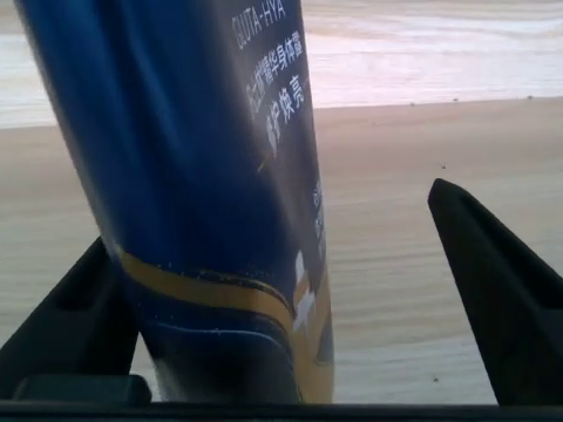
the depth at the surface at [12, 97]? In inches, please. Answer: 15.5 inches
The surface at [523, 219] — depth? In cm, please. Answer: 27.2 centimetres
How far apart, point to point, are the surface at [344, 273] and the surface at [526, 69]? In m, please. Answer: 0.374 metres
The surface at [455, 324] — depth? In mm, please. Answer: 202 millimetres
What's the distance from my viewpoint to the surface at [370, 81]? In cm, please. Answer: 42.8 centimetres
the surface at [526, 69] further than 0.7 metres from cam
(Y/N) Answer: N
